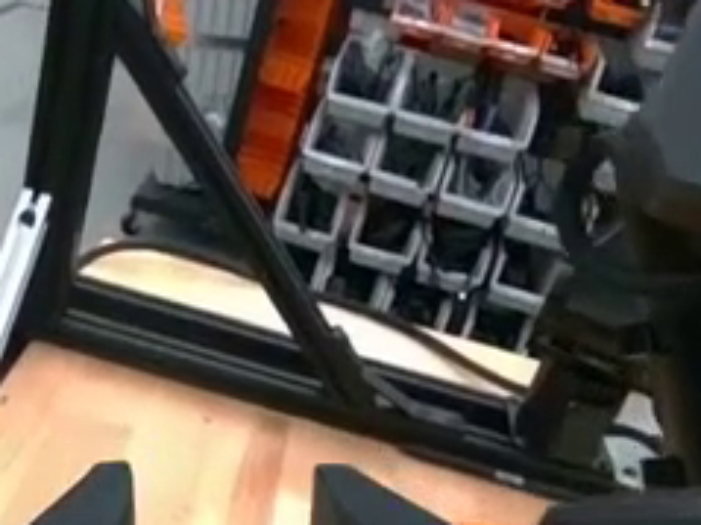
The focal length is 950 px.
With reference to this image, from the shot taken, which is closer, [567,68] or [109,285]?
[109,285]

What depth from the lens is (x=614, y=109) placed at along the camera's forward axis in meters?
2.11

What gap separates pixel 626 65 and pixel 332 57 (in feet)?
2.12

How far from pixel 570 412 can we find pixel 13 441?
0.35 m

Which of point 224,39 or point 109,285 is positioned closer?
point 109,285

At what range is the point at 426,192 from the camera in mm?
2156

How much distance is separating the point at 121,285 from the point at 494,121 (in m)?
1.57

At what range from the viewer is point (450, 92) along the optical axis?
2155mm

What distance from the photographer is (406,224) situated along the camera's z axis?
2.25 metres

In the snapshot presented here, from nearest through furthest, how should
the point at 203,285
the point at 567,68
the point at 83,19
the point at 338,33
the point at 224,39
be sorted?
1. the point at 83,19
2. the point at 203,285
3. the point at 567,68
4. the point at 338,33
5. the point at 224,39

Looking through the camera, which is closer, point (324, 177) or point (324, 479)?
point (324, 479)

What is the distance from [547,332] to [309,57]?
1856 millimetres

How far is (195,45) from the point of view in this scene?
2621mm

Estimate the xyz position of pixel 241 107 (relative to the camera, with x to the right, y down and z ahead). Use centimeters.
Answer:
(-29.9, -41.8, 260.1)

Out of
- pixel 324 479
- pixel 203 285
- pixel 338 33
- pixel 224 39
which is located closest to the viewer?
pixel 324 479

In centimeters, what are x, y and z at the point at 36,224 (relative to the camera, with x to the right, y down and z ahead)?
(-19.3, -2.5, 56.6)

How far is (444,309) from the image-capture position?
2279 mm

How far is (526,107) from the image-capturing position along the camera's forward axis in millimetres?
2138

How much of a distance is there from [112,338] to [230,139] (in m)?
2.06

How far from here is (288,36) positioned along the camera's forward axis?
2.48 meters

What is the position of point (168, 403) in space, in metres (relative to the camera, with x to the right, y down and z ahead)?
(-0.116, 0.090, 0.598)

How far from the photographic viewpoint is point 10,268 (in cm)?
55.4

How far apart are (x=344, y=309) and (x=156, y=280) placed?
0.16m
